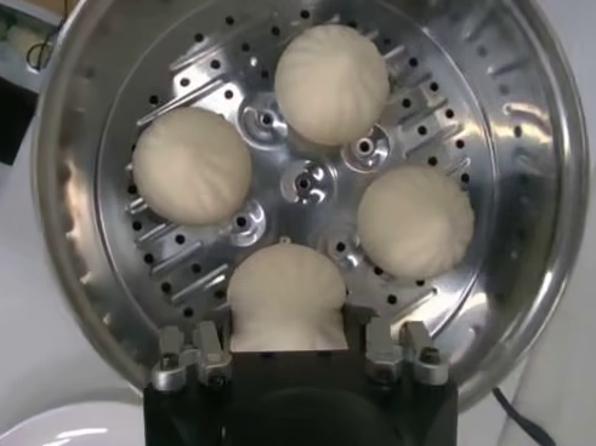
Prompt: What's the depth of pixel x=516, y=234 in this frame (inches)? Roughly is fine.
Response: 11

Prompt: Work out how far pixel x=348, y=216 is from pixel x=493, y=179. Report lengths in inches. Roughly is fine.
Response: 4

Prompt: What's the range from the camera to pixel x=9, y=156 (inches)? Roughly is fine.
Response: 34

Prompt: What's the spatial distance between pixel x=516, y=234 and pixel x=75, y=268 (inches)? Roughly is fine.
Response: 10

Prompt: distance from camera to pixel x=223, y=110 (inches)? Roughly is fine.
Response: 11

Prompt: Which object lies further away from the lens, pixel x=348, y=216 or pixel x=75, y=268?
Response: pixel x=348, y=216

